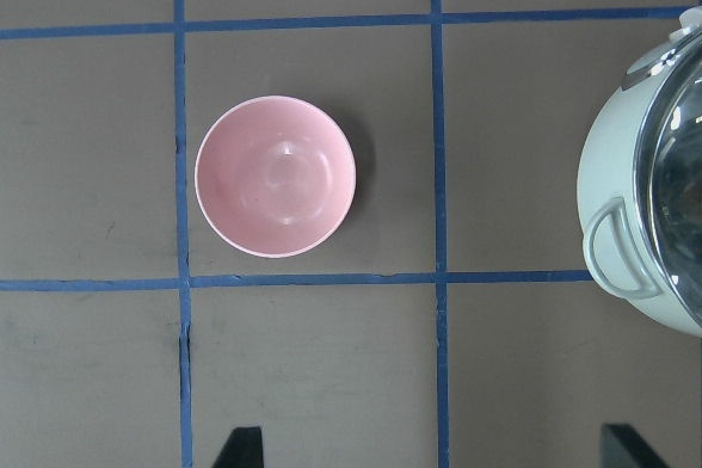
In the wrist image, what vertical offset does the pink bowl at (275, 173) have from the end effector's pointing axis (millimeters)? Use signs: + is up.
82
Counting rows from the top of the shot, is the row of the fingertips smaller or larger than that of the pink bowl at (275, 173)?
larger
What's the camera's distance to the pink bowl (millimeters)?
508
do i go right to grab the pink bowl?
no
